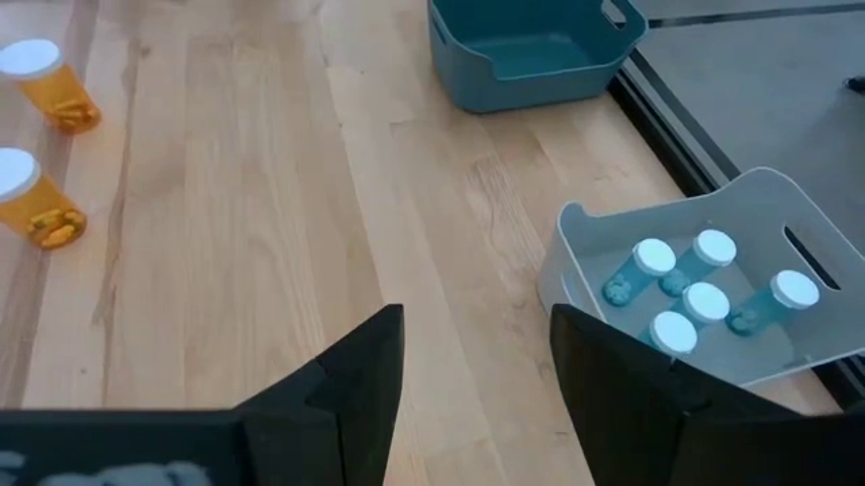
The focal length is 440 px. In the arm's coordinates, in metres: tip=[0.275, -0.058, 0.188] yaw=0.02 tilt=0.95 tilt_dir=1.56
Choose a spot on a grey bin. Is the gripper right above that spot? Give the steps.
Grey bin: pixel (761, 207)
Spot straight below the gripper: (431, 452)
Error right in the image: about 0.253 m
Error up in the image: about 0.170 m
Image right, in the arm's axes = (cos(yaw), sin(yaw)) = (cos(0.02), sin(0.02)) = (1.000, 0.020)
Image up, in the arm's axes = (-sin(yaw), cos(yaw)) = (-0.020, 1.000)
Move = error right * image right + error up * image up = 0.253 * (1.000, 0.020) + 0.170 * (-0.020, 1.000) = (0.250, 0.175) m
New position = tip + move = (0.275, -0.058) + (0.250, 0.175) = (0.525, 0.117) m
Distance to move = sqrt(0.250^2 + 0.175^2) = 0.305 m
Lined up (within 0.02 m)? 0.305 >= 0.02, so no
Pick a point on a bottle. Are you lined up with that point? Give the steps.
Bottle: pixel (710, 254)
Spot straight below the gripper: (431, 452)
Error right in the image: about 0.187 m
Error up in the image: about 0.118 m
Image right, in the arm's axes = (cos(yaw), sin(yaw)) = (cos(0.02), sin(0.02)) = (1.000, 0.020)
Image up, in the arm's axes = (-sin(yaw), cos(yaw)) = (-0.020, 1.000)
Move = error right * image right + error up * image up = 0.187 * (1.000, 0.020) + 0.118 * (-0.020, 1.000) = (0.185, 0.122) m
New position = tip + move = (0.275, -0.058) + (0.185, 0.122) = (0.460, 0.064) m
Distance to move = sqrt(0.185^2 + 0.122^2) = 0.222 m
Lined up (within 0.02 m)? 0.222 >= 0.02, so no
